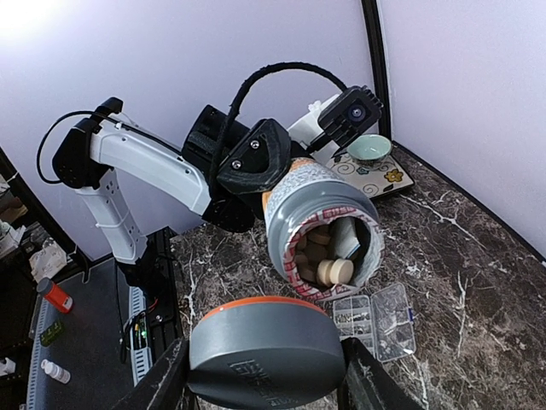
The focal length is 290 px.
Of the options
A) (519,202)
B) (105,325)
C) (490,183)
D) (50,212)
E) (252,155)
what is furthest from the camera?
(50,212)

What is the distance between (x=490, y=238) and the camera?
19.04 inches

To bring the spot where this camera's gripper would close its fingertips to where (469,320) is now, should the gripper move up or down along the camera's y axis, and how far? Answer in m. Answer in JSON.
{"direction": "down", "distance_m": 0.145}

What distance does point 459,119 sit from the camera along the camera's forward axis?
0.547 m

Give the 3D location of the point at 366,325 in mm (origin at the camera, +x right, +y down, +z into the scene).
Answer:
(174, 206, 454)

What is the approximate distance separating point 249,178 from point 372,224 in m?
0.102

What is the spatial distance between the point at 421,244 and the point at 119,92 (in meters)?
0.732

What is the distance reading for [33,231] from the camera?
0.976m

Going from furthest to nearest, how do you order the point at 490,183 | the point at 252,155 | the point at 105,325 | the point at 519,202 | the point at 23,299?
the point at 23,299 > the point at 105,325 > the point at 490,183 > the point at 519,202 > the point at 252,155

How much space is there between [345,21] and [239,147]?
25.23 inches

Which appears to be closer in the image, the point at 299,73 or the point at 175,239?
the point at 299,73

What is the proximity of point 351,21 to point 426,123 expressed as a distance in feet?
1.097

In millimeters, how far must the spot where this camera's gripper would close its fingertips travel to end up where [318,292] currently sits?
39

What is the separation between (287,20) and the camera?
0.600 metres

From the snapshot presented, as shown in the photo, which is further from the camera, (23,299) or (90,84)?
(23,299)

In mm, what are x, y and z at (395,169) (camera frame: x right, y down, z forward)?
(338, -94, 705)

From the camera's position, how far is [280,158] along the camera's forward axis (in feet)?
0.598

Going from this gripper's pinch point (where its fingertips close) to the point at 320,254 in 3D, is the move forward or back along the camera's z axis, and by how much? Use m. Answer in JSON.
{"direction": "forward", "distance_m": 0.030}

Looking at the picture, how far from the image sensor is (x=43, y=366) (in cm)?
46.6

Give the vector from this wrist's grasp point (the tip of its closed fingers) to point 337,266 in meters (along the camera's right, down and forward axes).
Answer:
(0.029, -0.027, 0.023)

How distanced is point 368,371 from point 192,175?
317 millimetres

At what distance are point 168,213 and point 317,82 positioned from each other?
543 mm

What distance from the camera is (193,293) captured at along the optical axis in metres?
0.608

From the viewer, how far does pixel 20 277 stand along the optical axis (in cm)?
89.3

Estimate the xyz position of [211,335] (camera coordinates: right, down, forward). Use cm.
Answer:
(-1.5, 3.6, 7.4)

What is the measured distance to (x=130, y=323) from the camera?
1.904ft
